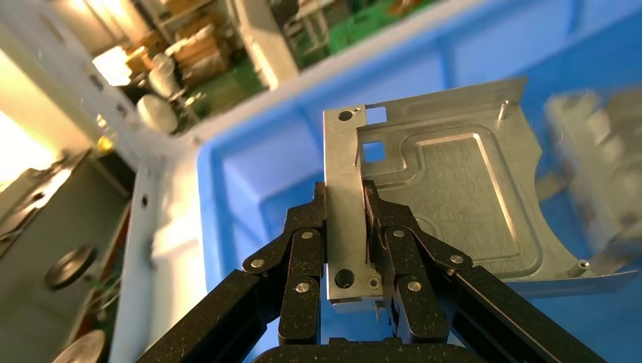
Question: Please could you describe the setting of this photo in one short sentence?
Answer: It is an indoor workspace that looks like a workshop or factory, with a green floor in the background.

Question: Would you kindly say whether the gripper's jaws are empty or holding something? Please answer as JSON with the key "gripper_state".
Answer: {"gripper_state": "holding something"}

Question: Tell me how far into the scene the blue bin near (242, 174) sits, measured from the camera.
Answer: Approximately 270 millimeters

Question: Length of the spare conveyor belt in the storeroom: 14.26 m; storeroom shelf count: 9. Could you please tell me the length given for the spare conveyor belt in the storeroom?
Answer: 14.26 m

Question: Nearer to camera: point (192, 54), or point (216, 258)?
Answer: Point (216, 258)

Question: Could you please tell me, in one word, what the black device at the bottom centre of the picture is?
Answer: Gripper

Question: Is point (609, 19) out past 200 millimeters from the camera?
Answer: Yes

